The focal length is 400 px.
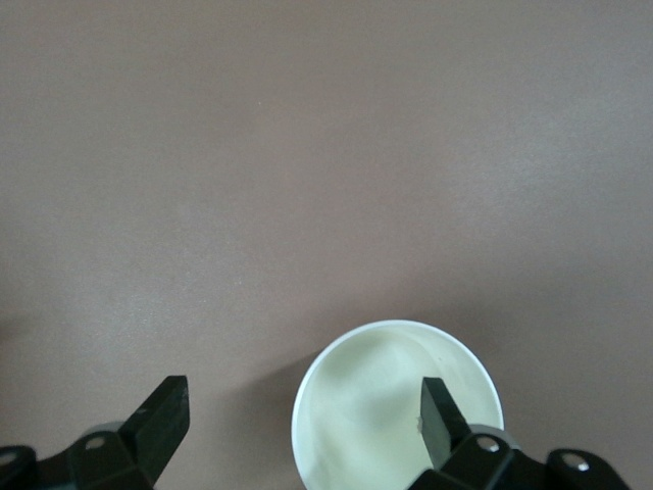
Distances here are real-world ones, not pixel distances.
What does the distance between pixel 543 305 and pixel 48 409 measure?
0.947ft

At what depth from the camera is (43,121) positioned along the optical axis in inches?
9.55

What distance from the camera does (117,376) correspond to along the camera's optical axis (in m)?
0.221

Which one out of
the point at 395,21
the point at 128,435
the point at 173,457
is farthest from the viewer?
the point at 395,21

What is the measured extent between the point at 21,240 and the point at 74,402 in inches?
3.93

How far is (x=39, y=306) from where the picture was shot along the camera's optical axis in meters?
0.226

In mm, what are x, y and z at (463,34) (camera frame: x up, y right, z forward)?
(142, 88, 259)

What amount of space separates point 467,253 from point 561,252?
0.190 ft

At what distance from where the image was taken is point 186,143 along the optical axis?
0.243 meters

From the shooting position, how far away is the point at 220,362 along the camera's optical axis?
8.81 inches

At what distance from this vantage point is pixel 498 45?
0.847ft

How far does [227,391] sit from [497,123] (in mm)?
231

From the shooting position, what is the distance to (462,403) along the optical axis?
0.575 feet

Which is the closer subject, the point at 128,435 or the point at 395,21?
the point at 128,435

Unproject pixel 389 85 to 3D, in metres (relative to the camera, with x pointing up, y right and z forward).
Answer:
(0.105, 0.038, 0.252)

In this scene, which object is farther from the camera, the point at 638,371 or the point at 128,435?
the point at 638,371

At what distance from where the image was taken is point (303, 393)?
151 mm

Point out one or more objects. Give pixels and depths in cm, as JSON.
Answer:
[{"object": "cup", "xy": [377, 408], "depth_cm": 21.8}]
